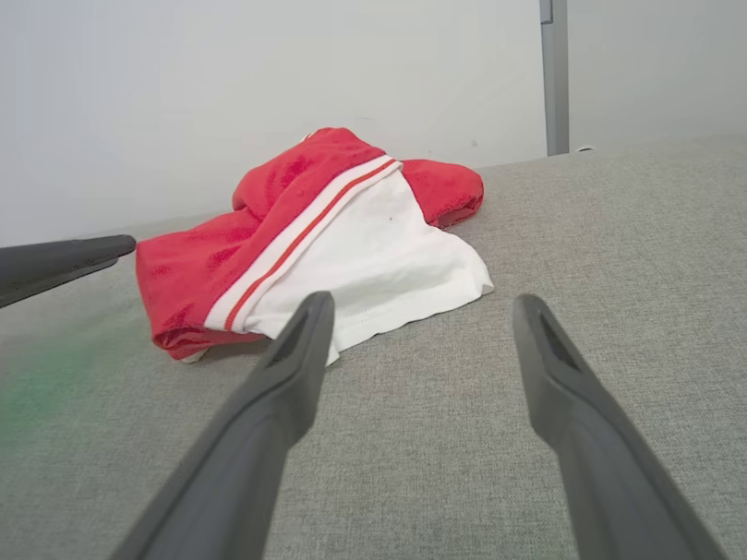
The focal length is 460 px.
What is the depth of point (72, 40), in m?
0.585
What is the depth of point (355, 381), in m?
0.231
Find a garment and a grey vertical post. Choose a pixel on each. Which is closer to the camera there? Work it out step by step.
Garment: at (327, 229), depth: about 27.4 cm
Grey vertical post: at (556, 58), depth: about 59.9 cm
Comparison: 27.4 < 59.9
Closer: garment
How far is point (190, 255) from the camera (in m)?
0.262
